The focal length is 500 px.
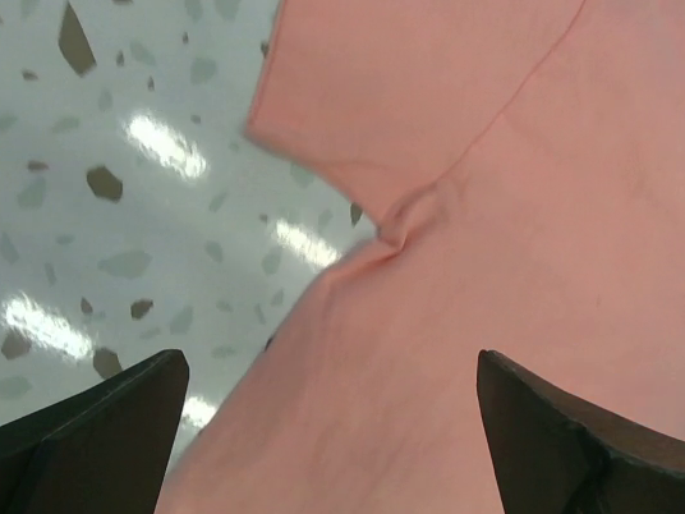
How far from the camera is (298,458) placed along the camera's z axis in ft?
0.940

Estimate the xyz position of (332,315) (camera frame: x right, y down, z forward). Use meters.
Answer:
(-0.005, 0.034, 0.287)

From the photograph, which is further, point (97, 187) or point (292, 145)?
point (292, 145)

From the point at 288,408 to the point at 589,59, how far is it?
11.56 inches

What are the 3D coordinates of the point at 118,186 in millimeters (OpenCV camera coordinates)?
(-112, -35, 253)

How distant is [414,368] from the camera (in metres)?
0.304

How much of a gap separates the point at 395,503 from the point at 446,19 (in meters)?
0.296

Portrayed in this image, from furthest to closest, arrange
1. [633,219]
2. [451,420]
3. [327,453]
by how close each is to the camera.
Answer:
[633,219], [451,420], [327,453]

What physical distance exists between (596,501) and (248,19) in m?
0.267

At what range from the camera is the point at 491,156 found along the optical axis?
12.20 inches

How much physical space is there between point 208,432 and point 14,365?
10.1 centimetres

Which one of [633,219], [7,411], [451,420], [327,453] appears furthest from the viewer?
[633,219]

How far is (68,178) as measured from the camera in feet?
0.810

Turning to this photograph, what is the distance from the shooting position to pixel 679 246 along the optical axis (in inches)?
14.05

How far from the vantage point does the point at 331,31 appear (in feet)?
0.913

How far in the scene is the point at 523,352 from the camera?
325 mm

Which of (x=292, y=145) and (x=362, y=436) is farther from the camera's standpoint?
(x=362, y=436)

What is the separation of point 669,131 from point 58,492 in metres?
0.406

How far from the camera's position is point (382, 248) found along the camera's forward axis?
0.293m

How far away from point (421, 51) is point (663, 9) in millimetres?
188

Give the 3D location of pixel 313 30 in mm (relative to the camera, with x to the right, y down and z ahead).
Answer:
(-16, -123, 276)

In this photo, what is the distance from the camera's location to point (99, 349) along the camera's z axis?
0.255 metres

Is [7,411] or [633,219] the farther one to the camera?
[633,219]
